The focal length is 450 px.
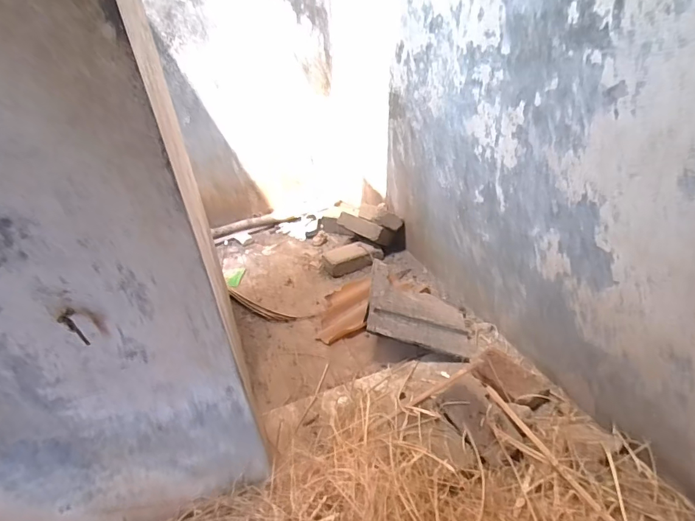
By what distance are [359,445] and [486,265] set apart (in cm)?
58.6

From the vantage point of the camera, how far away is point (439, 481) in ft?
2.844

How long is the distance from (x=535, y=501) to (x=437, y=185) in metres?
0.857

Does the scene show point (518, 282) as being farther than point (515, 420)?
Yes

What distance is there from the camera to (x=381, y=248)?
1650mm

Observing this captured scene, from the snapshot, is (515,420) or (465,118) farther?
(465,118)

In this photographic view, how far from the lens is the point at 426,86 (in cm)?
129.0

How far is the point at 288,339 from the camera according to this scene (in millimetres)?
1360

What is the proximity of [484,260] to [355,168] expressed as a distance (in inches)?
41.98

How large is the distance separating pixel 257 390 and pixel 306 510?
409mm

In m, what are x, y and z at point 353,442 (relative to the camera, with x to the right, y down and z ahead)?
(0.012, 0.388, 0.958)

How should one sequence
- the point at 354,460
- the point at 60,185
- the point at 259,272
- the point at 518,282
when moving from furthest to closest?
the point at 259,272
the point at 518,282
the point at 354,460
the point at 60,185

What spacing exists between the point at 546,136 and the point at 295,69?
1270mm

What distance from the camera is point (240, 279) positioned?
65.38 inches

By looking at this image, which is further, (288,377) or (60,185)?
(288,377)

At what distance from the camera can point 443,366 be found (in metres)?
1.185

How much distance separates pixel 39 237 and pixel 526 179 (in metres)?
0.910

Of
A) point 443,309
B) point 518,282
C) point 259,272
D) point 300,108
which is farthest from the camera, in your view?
point 300,108

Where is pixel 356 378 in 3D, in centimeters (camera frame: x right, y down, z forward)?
(2.5, 31.4, 119.4)

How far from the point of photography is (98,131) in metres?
0.530

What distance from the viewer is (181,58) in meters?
1.694

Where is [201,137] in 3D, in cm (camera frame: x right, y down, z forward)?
(-59.8, -50.6, 184.9)

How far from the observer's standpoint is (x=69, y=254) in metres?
0.581
